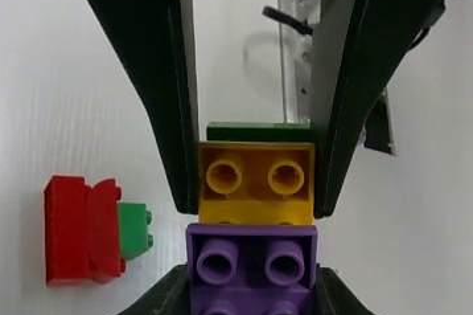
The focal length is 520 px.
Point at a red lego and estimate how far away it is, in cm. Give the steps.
Pixel: (82, 221)
Edges: (81, 178), (86, 278)
Size in the image = √((86 − 81)² + (278 − 178)²) = 100 px
Real size ≈ 6.2 cm
Distance = focal length × real size / size in the image = 520 × 6.2 / 100 = 32.2 cm
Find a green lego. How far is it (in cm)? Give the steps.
Pixel: (135, 240)
Edges: (134, 204), (137, 257)
Size in the image = √((137 − 134)² + (257 − 204)²) = 53 px
Real size ≈ 3.4 cm
Distance = focal length × real size / size in the image = 520 × 3.4 / 53 = 33.4 cm
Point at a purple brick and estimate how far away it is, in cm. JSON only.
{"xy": [253, 273], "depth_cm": 13.1}
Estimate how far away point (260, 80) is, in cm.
46.0
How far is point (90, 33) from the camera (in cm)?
38.3
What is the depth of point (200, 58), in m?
0.430
